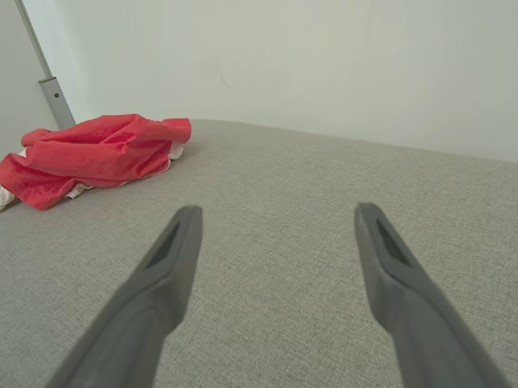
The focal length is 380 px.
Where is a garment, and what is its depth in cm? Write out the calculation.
Position in the image: (93, 158)
Opposite edges: (75, 125), (95, 188)
Apparent size = sqrt((95 - 75)**2 + (188 - 125)**2) = 66 px
Physical size ~ 7.1 cm
Depth = focal length * physical size / apparent size = 380 * 7.1 / 66 = 40.9 cm
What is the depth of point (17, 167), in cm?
39.2
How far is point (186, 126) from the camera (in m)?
0.44
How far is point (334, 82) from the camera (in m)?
0.61
